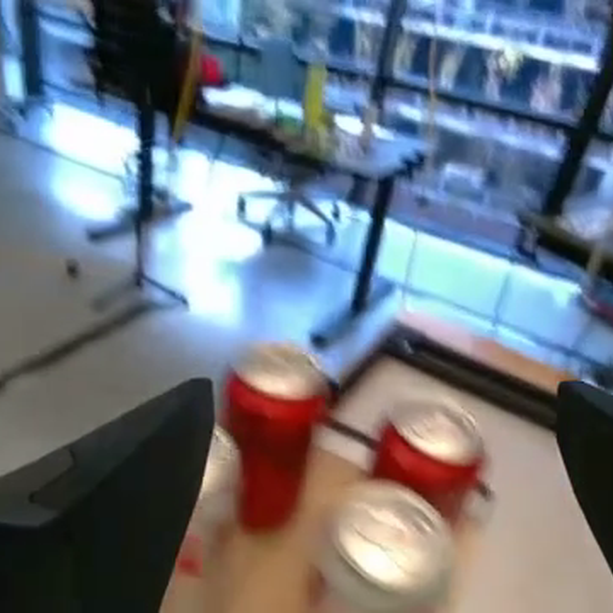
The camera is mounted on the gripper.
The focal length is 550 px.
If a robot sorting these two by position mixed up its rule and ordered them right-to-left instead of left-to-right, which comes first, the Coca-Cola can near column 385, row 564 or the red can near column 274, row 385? the Coca-Cola can
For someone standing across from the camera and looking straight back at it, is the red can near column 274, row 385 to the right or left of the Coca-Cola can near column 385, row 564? right
